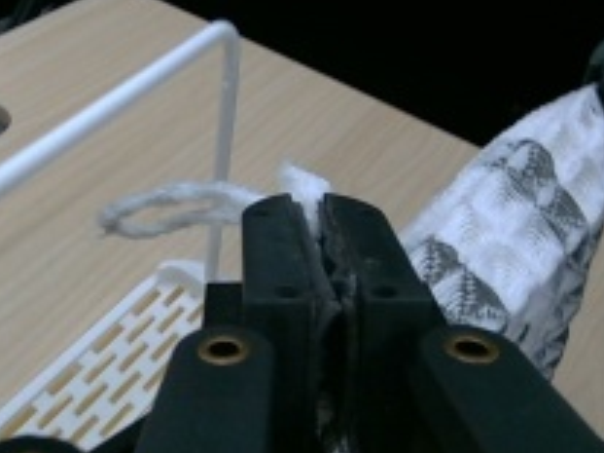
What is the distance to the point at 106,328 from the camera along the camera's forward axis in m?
0.345

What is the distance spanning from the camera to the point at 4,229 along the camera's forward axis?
1.295ft

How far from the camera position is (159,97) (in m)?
0.517

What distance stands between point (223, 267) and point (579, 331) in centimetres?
23.3

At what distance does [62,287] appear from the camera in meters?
0.373

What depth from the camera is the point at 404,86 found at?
3.771 feet

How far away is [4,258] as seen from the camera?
1.245 ft

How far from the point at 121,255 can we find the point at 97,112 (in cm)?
22.1

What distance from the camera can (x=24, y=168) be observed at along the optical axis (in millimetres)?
167

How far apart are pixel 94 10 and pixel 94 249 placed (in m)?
0.309

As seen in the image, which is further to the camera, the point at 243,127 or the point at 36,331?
the point at 243,127

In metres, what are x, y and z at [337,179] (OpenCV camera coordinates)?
(0.026, -0.036, 0.486)

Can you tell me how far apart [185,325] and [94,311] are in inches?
2.21

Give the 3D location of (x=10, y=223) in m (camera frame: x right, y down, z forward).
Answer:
(-0.190, -0.002, 0.399)

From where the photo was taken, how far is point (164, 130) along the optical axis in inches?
19.33

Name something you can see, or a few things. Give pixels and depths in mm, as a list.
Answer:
- towel (515,214): 134 mm

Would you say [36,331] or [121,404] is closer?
[121,404]

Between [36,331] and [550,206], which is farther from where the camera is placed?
[36,331]
